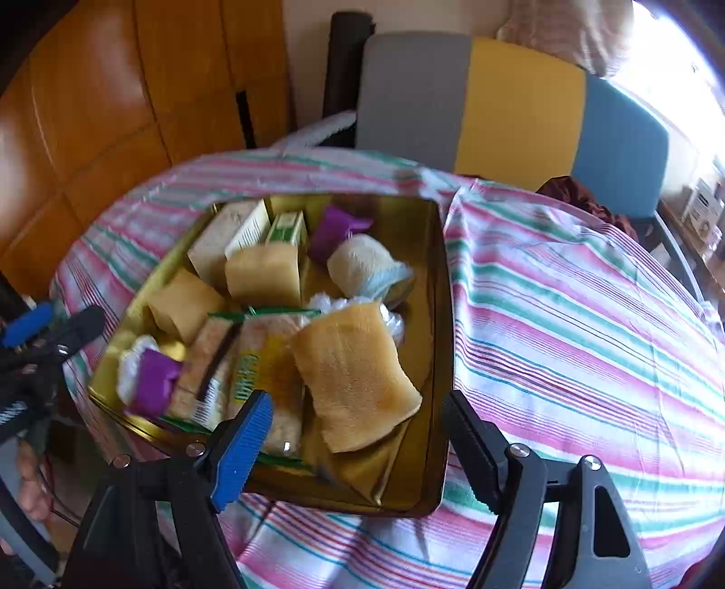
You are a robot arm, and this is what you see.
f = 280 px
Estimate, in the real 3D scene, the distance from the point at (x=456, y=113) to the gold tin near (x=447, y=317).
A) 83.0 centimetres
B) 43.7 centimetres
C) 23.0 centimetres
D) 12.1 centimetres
A) 83.0 centimetres
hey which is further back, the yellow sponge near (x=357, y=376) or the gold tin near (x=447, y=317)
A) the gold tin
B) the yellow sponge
A) the gold tin
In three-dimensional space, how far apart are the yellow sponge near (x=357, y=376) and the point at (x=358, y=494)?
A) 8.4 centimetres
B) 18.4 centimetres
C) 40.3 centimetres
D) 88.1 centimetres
A) 8.4 centimetres
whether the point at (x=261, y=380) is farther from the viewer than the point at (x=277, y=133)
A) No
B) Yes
A) No
